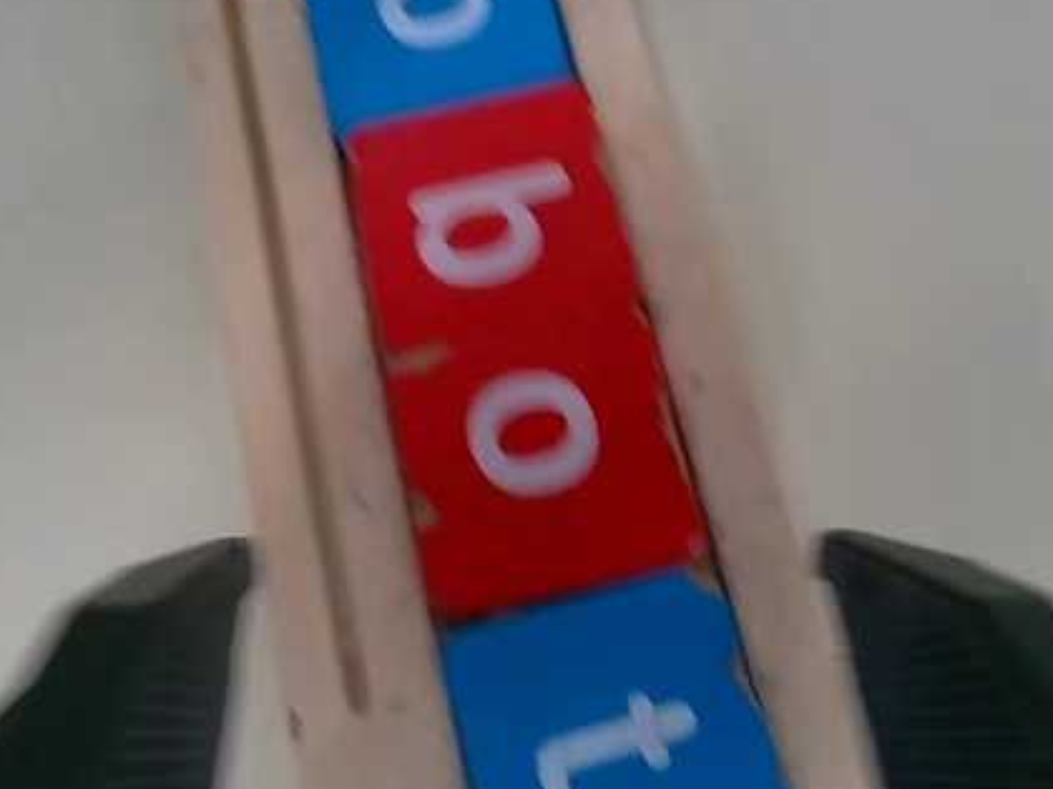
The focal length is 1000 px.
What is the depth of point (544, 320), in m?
0.12
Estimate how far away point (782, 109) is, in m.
0.14
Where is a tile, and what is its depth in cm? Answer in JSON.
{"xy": [627, 785], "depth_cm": 10.2}
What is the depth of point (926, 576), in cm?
8.1
